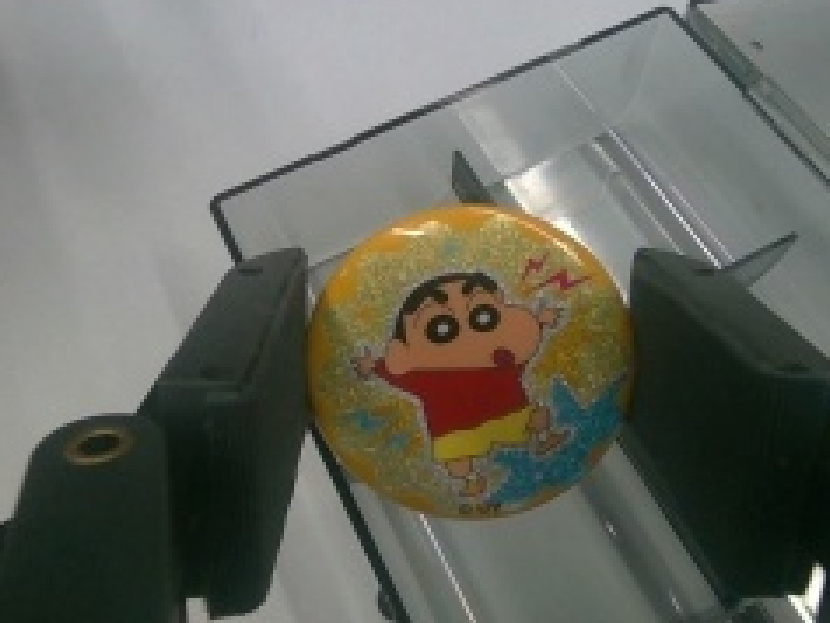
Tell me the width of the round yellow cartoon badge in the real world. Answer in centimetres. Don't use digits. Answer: Four centimetres.
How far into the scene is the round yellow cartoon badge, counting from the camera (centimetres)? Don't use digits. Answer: Eight centimetres.
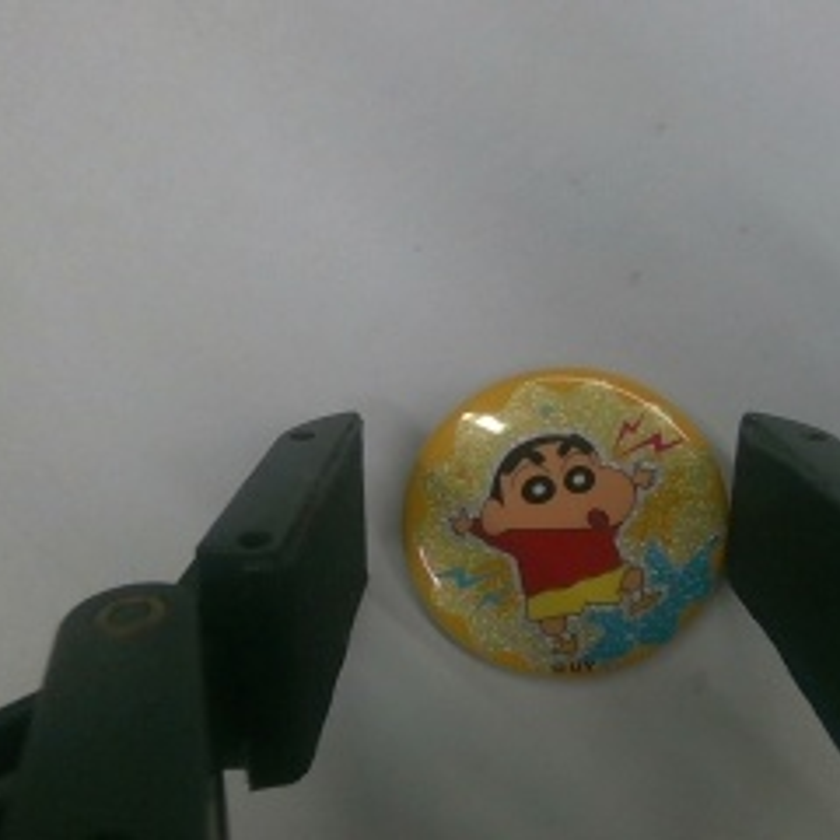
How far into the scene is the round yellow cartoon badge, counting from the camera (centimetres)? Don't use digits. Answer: Ten centimetres.
